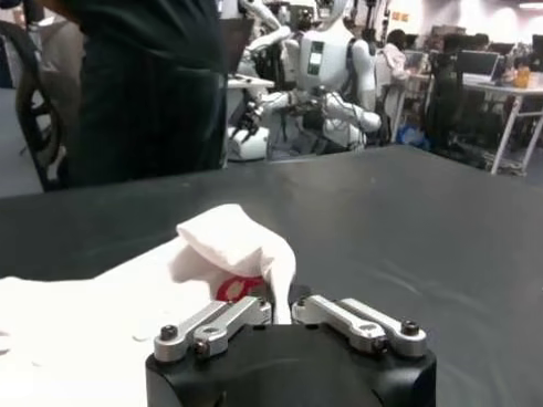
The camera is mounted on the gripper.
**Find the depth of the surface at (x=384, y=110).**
The surface at (x=384, y=110) sits about 374.7 cm away.

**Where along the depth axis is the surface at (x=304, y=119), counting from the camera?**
202.4 cm from the camera.

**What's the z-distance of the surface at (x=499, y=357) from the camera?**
It's 26.8 cm away.

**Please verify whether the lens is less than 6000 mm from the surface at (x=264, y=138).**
yes

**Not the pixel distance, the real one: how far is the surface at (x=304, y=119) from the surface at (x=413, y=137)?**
Around 204.4 cm.

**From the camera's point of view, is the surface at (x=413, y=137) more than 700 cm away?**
no

